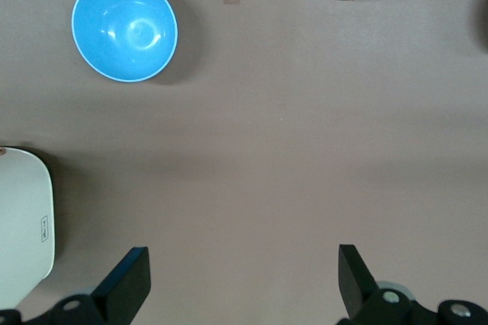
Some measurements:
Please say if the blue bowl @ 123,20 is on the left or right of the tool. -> left
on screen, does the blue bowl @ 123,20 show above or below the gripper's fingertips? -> above
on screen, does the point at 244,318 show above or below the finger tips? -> below
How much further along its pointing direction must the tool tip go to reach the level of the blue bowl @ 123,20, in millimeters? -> roughly 304 millimeters
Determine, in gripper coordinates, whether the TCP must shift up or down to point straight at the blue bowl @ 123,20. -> up
